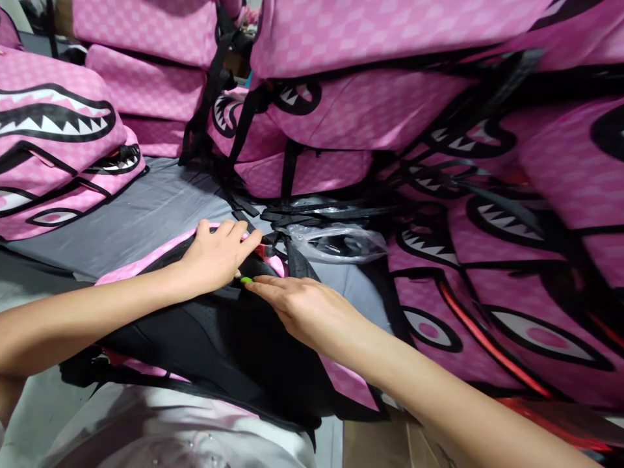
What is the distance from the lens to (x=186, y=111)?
0.48 metres

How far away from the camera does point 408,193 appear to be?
74.2cm

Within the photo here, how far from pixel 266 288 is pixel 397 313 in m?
0.45

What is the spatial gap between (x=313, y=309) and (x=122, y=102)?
0.70m

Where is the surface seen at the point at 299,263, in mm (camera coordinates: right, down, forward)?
(-17, 60, 345)

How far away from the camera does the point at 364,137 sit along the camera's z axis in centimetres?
50.7

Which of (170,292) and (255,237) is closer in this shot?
(170,292)

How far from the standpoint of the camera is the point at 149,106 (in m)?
0.41

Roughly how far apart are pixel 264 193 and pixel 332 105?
27.7 cm

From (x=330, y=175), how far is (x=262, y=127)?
0.23 metres

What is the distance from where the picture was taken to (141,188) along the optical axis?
0.45m

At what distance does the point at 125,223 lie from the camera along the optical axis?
36.0 centimetres

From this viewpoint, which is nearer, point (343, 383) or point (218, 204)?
point (343, 383)

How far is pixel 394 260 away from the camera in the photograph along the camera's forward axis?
64.9 cm

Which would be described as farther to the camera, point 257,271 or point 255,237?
point 257,271

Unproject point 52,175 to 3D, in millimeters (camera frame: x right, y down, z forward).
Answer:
(-411, -140, 197)

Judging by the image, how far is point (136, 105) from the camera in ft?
1.28

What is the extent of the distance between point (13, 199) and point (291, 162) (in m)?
0.55

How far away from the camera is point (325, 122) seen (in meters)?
0.43

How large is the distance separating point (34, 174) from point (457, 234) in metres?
0.81

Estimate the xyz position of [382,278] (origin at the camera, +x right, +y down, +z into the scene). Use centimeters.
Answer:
(15.2, 15.0, 66.6)

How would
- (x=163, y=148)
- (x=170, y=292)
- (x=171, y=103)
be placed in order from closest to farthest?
1. (x=170, y=292)
2. (x=171, y=103)
3. (x=163, y=148)

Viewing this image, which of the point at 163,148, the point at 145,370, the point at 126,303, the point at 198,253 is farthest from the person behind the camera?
the point at 163,148
